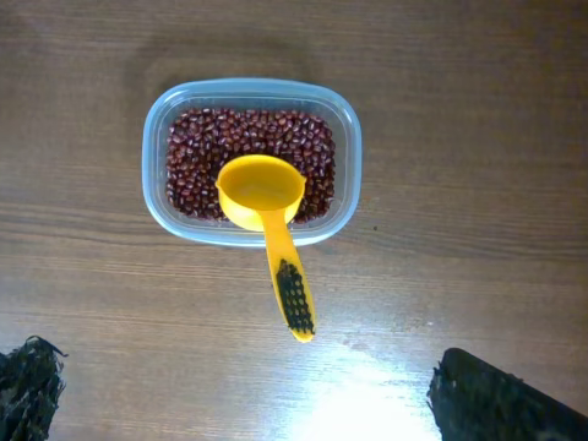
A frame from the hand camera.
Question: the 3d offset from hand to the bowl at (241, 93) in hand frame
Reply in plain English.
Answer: To bring the fingertips to the bowl at (241, 93), the gripper must move 0.01 m to the left, 0.03 m up and 0.24 m forward.

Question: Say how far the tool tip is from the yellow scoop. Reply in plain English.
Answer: From the fingertips, the distance to the yellow scoop comes to 0.21 m.

